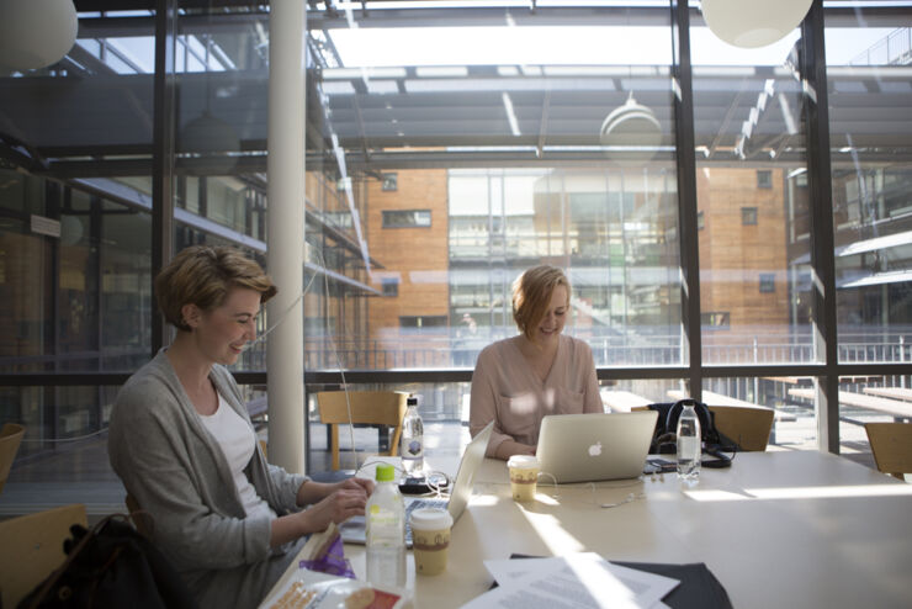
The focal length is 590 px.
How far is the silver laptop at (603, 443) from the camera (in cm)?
170.8
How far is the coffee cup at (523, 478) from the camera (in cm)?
159.8
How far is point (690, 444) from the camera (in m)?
1.808
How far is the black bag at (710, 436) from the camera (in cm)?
214.6
